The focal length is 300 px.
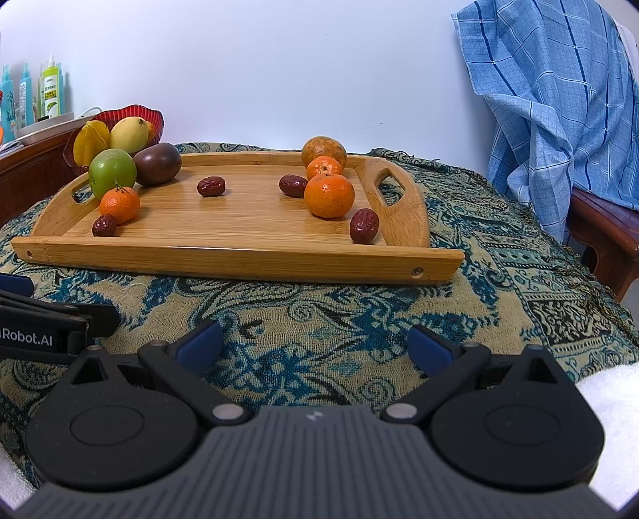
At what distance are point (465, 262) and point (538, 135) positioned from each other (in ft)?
1.339

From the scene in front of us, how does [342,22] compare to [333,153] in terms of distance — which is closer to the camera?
[333,153]

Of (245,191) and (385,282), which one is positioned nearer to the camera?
(385,282)

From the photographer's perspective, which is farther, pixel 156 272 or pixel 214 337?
pixel 156 272

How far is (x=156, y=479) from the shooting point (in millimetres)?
34

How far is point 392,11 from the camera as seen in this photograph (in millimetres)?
482

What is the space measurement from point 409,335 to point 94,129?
517 millimetres

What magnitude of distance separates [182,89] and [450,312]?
721 millimetres

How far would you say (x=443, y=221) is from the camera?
0.907 feet

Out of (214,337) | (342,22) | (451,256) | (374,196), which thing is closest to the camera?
(214,337)

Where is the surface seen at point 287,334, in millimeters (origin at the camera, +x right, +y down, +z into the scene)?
(-15, 42, 154)

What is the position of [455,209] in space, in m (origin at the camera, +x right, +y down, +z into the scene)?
(0.160, -0.053, 0.313)

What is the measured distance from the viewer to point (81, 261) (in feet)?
0.576

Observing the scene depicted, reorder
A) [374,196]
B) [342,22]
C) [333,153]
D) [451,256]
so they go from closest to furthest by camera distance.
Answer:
[451,256], [374,196], [333,153], [342,22]

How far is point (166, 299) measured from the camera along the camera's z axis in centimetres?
16.8

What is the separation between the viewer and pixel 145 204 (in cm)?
26.4

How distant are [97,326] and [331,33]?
67.3cm

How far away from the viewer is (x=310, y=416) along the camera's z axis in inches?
2.19

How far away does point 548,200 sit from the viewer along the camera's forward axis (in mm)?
411

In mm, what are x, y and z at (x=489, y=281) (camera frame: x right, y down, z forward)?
(131, 20, 198)

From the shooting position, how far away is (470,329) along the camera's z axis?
159 millimetres

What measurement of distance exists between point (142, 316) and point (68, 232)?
0.157m

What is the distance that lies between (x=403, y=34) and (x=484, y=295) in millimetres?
622
